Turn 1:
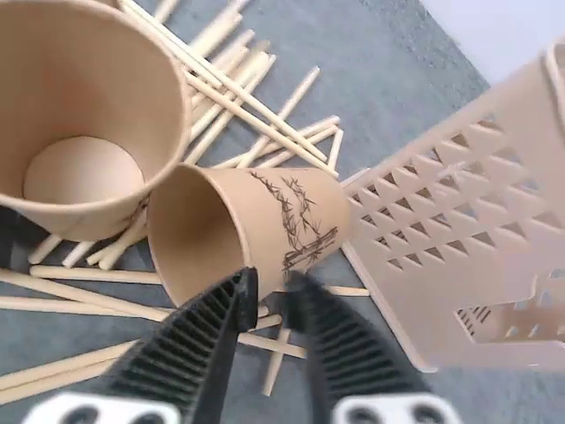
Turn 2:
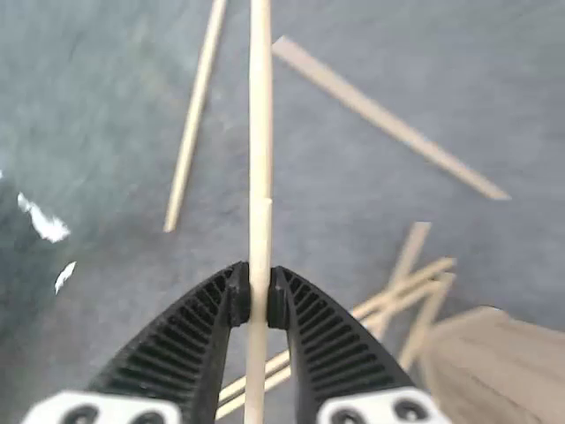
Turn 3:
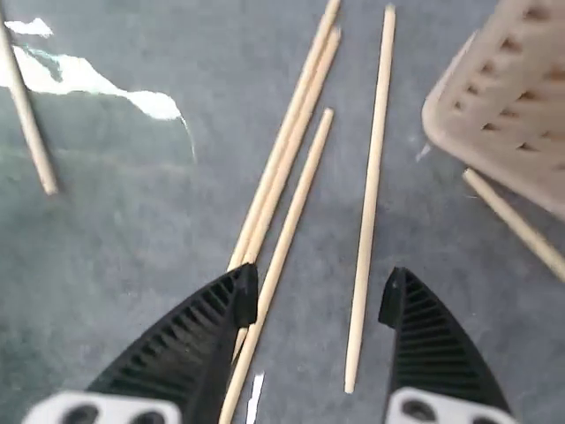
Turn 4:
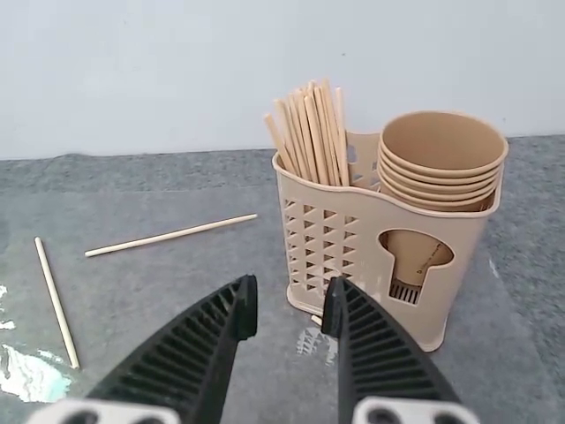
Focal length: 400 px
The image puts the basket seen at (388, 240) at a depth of 27.1 centimetres.
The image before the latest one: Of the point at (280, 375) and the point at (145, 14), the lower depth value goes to the point at (280, 375).
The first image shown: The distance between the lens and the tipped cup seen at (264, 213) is 17.0 centimetres.
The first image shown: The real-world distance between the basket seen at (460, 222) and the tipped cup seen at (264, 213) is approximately 10.4 centimetres.
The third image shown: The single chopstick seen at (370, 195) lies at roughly 19.2 centimetres from the camera.
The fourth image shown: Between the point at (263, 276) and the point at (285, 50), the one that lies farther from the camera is the point at (285, 50).
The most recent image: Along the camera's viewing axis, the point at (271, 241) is 43.7 centimetres out.
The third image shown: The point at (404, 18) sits 20.6 centimetres from the camera.
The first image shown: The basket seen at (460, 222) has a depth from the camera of 20.4 centimetres.
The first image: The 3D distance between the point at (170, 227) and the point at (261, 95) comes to 12.6 centimetres.
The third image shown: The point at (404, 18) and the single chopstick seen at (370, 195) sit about 9.5 centimetres from each other.
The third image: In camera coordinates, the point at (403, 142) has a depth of 19.6 centimetres.
